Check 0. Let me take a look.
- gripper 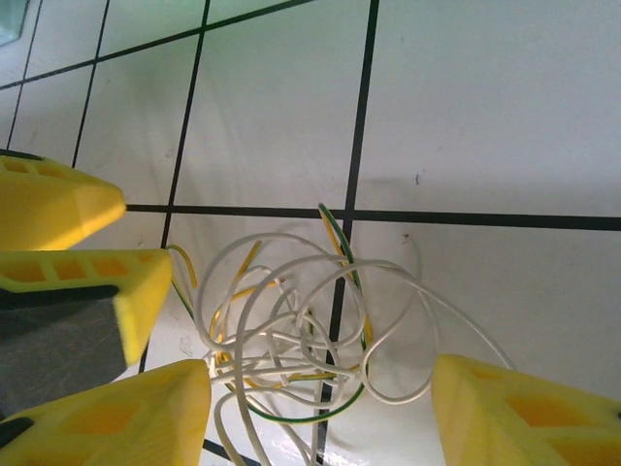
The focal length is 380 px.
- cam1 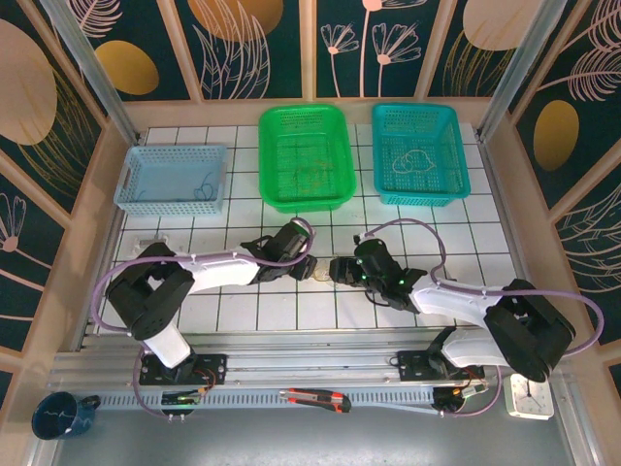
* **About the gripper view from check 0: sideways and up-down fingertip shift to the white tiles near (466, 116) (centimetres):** right 5.1; up 5.1
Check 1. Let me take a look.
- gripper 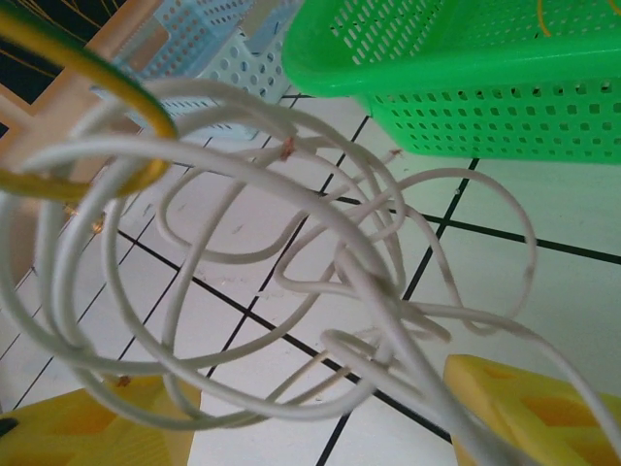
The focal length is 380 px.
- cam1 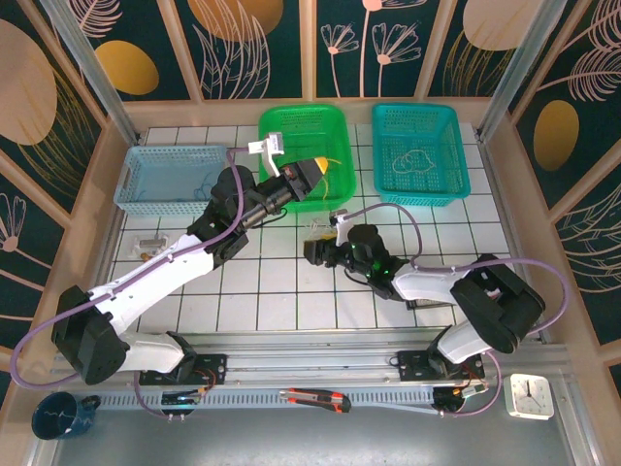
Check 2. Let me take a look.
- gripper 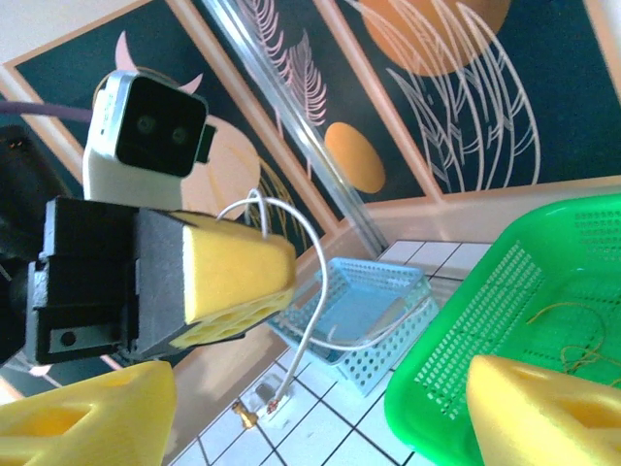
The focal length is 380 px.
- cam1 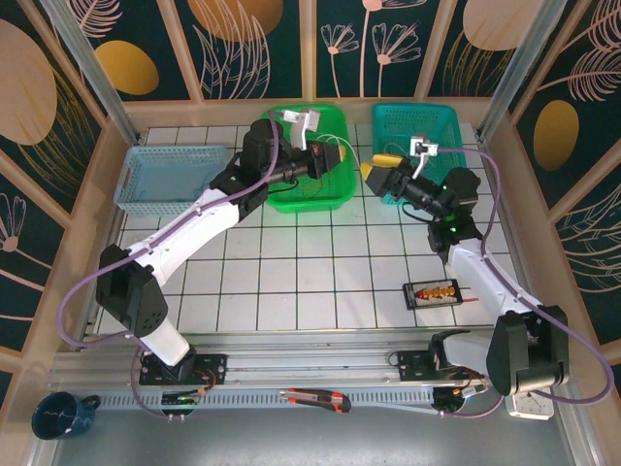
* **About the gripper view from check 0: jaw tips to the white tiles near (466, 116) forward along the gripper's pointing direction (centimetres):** 6.7
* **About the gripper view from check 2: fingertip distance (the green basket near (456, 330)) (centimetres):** 40.0
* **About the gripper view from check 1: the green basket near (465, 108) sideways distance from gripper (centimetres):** right 6.8
